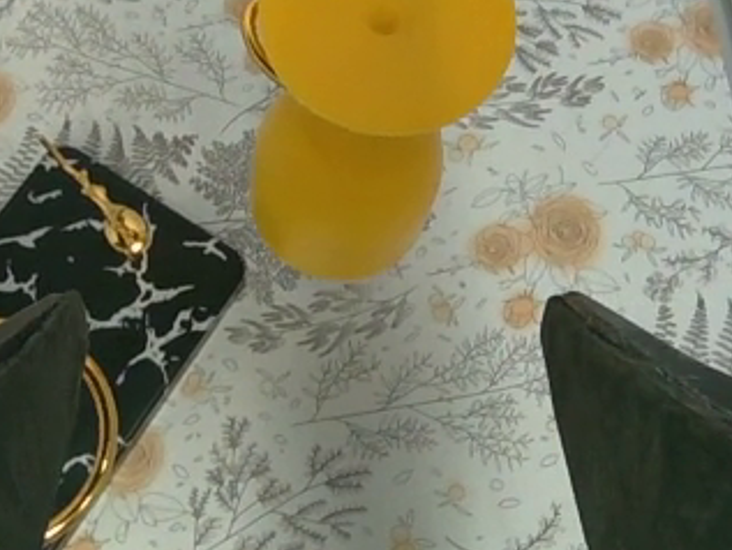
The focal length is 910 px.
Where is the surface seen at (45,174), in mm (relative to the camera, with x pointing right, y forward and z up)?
(-187, 514, 59)

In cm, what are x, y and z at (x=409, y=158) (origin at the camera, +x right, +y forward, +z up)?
(1.6, 32.7, 4.3)

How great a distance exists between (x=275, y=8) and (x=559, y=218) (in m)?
0.322

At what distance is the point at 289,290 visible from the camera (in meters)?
0.524

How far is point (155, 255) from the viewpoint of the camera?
0.505m

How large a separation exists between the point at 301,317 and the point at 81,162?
157 mm

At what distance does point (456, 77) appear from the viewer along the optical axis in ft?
0.842

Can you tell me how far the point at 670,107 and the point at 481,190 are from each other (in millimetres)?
133

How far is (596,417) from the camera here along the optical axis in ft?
0.406

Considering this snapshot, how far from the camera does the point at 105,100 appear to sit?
547 mm

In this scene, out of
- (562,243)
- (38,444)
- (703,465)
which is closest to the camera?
(703,465)

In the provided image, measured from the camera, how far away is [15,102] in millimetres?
544

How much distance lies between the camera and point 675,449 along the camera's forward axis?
0.318 feet

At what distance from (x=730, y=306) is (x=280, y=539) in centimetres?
28.6

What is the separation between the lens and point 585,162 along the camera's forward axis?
55.1cm

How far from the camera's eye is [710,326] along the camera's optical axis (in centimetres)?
53.0

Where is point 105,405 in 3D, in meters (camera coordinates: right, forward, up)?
(-0.137, 0.473, -0.068)

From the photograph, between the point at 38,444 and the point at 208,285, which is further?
the point at 208,285

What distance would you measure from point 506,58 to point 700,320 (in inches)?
12.73

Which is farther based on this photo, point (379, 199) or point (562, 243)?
point (562, 243)

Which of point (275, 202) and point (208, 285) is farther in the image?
point (208, 285)

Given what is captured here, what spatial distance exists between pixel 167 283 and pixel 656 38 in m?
0.342

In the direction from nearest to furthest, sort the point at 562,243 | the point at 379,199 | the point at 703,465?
the point at 703,465 → the point at 379,199 → the point at 562,243
